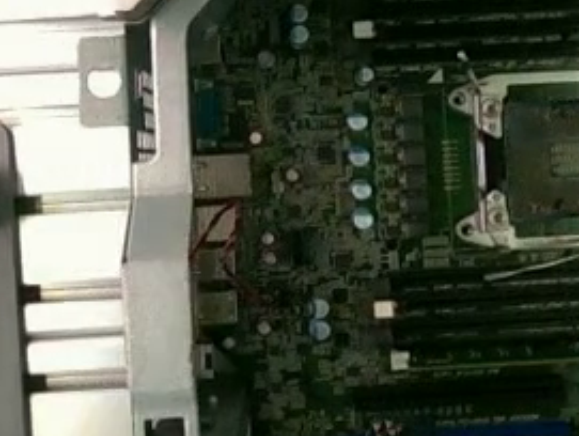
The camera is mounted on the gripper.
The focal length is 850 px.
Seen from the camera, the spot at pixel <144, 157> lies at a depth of 22.6 centimetres.
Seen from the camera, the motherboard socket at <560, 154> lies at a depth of 36.0 centimetres.
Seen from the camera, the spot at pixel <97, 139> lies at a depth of 38.0 centimetres.
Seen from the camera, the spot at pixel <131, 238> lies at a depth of 21.7 centimetres.
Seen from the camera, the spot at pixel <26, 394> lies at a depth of 38.6 centimetres.
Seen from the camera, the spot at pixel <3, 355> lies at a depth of 38.1 centimetres.
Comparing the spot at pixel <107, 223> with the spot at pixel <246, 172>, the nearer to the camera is the spot at pixel <246, 172>.
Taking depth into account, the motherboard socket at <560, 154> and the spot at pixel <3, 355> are 25.8 centimetres apart.
